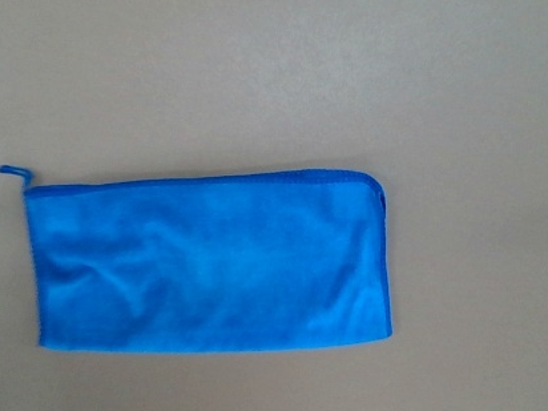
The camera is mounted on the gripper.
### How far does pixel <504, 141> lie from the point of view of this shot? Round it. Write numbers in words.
forty-two centimetres

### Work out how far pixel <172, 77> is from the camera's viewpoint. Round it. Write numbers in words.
forty centimetres

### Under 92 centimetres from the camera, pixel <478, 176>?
yes

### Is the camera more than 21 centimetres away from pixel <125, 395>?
yes

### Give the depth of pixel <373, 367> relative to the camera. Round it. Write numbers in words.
forty-four centimetres

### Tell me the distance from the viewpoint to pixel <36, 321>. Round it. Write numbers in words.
forty-two centimetres

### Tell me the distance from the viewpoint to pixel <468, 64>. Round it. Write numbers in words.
forty-one centimetres

